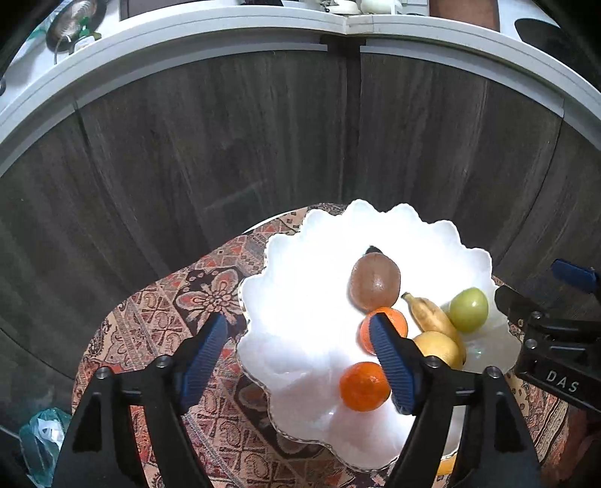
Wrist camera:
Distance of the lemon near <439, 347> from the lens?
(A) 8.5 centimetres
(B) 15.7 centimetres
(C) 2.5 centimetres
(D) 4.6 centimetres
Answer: (B) 15.7 centimetres
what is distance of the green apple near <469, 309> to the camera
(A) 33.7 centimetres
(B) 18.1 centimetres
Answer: (B) 18.1 centimetres
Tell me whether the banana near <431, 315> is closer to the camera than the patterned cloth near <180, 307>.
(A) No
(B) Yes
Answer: (B) Yes
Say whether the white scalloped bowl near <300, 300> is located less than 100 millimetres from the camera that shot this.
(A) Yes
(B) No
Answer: (B) No
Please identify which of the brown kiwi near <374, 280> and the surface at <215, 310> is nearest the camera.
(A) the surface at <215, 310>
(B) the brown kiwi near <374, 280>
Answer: (B) the brown kiwi near <374, 280>
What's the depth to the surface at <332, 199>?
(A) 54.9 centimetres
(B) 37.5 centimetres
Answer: (A) 54.9 centimetres
